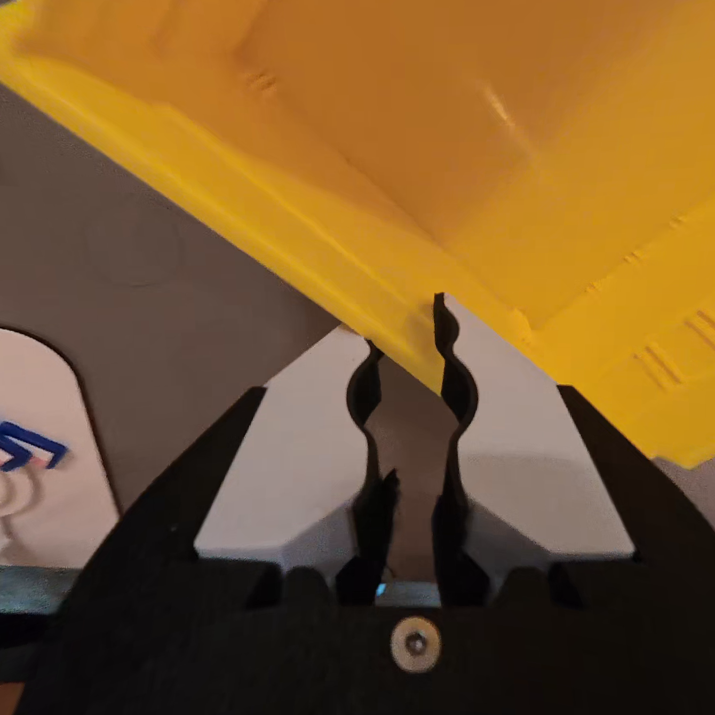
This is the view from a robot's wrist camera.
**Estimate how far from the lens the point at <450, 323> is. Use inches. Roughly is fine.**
~5 inches.

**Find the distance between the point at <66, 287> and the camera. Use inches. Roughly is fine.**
~9 inches.

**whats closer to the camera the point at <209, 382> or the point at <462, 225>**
The point at <462, 225>.

